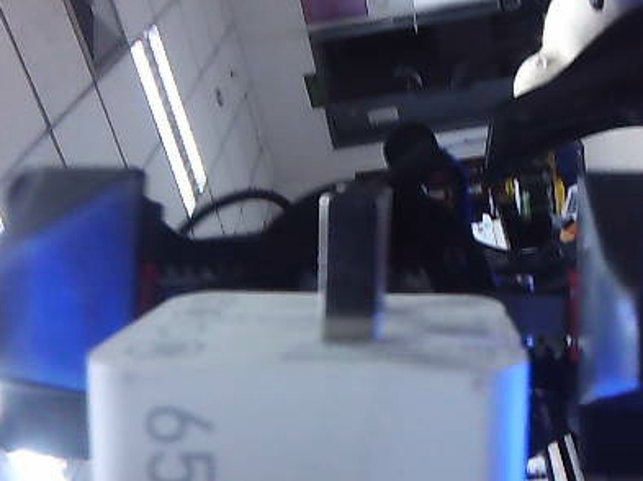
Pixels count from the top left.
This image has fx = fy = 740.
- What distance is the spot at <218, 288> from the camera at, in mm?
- 178 mm
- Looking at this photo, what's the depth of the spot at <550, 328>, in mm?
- 167 mm
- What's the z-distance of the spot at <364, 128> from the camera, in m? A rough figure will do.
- 6.86 m
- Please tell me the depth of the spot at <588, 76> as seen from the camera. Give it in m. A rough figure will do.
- 1.79 m
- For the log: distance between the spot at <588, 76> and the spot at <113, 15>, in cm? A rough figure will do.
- 332 cm
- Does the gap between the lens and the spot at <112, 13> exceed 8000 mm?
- No
